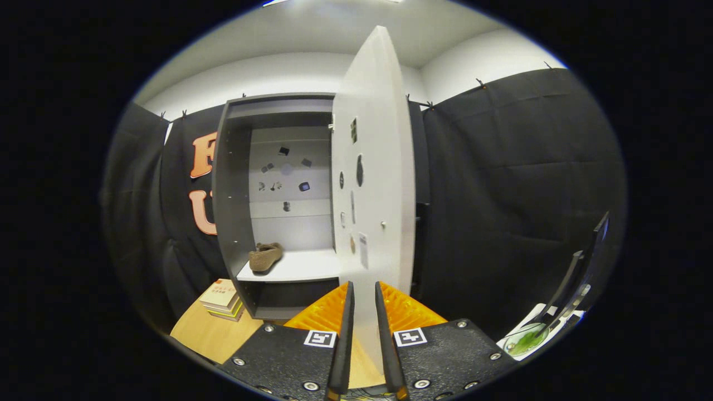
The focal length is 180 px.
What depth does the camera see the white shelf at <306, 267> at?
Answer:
~546 millimeters
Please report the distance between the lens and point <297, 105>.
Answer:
~437 millimeters
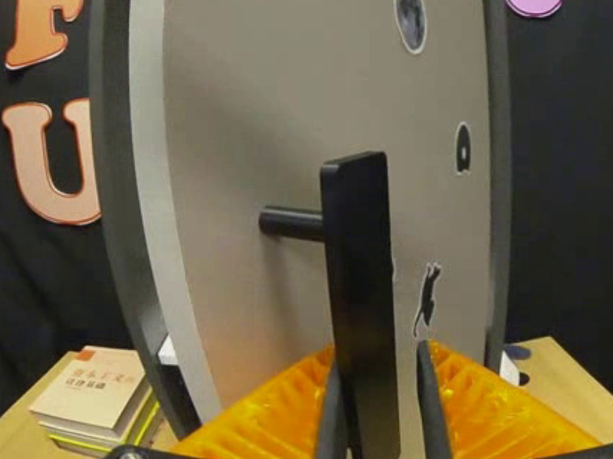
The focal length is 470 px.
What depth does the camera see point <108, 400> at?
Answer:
~656 millimeters
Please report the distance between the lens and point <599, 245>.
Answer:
~963 millimeters
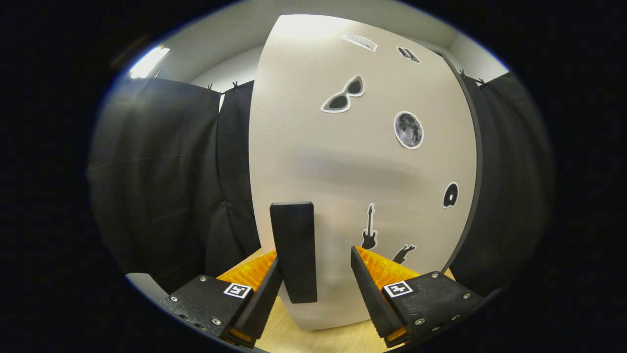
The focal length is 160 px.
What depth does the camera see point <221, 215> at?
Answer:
~976 millimeters
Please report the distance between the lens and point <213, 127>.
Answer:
~949 millimeters
